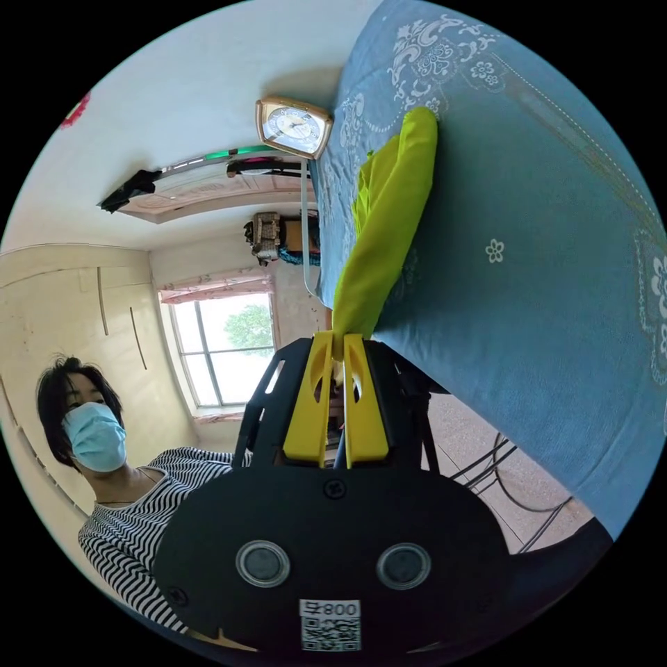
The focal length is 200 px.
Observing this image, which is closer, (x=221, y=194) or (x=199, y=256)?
(x=221, y=194)

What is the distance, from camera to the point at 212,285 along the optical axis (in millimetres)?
4457

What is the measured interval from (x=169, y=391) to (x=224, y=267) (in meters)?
4.127

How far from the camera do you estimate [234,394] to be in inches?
229.47

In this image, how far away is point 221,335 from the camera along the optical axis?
518.7 cm

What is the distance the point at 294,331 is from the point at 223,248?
2945mm

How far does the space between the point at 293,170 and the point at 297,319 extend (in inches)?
155.75

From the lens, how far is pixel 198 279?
169.44 inches

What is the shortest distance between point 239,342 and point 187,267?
8.583ft

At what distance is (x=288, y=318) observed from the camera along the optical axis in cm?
524.0

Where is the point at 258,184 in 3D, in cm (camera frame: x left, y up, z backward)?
(113.8, 227.6, -220.4)

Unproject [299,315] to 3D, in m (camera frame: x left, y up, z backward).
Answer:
(0.979, 0.671, -5.271)

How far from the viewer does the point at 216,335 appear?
515.1 centimetres

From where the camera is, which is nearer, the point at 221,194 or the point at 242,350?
the point at 221,194

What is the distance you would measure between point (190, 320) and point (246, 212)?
3.645m

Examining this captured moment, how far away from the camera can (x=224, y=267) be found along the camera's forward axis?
14.349 feet

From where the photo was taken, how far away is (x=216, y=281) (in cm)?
442.4

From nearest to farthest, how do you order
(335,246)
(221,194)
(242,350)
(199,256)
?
(335,246)
(221,194)
(199,256)
(242,350)

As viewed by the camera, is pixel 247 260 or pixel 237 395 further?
pixel 237 395

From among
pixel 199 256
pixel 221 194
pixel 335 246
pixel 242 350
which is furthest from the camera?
pixel 242 350

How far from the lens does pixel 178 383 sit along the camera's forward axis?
495.9 cm

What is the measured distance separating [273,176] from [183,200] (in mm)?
1643

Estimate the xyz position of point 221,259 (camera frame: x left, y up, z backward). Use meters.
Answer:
(2.936, 2.054, -4.281)
